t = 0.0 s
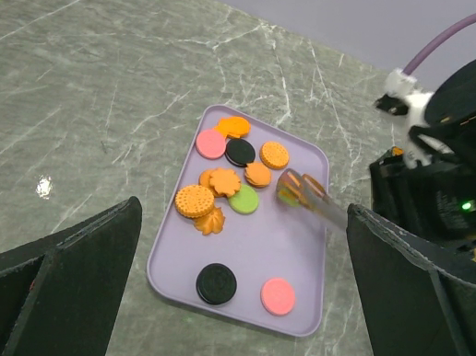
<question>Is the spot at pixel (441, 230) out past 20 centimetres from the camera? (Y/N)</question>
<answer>Y</answer>
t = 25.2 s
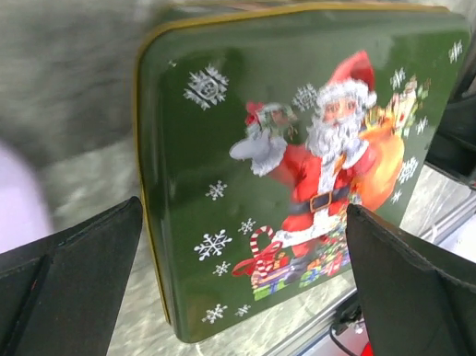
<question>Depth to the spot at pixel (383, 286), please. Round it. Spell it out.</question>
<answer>ten centimetres</answer>
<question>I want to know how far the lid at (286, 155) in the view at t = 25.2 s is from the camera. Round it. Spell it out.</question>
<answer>fourteen centimetres</answer>
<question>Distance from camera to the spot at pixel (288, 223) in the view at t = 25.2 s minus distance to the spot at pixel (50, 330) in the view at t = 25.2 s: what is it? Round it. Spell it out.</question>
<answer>eight centimetres</answer>
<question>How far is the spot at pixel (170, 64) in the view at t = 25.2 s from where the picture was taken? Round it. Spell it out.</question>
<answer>ten centimetres</answer>
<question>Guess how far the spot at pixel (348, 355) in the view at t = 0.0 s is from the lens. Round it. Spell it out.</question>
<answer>forty-four centimetres</answer>
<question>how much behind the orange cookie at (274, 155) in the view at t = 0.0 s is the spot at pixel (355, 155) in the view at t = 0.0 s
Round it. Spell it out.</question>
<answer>ten centimetres</answer>
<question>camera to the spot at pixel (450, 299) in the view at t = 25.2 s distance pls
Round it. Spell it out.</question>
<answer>seven centimetres</answer>
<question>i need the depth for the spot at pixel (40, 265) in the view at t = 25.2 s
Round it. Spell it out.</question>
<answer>eight centimetres</answer>
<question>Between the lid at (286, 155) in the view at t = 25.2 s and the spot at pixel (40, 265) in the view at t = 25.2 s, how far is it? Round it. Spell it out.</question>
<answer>nine centimetres</answer>
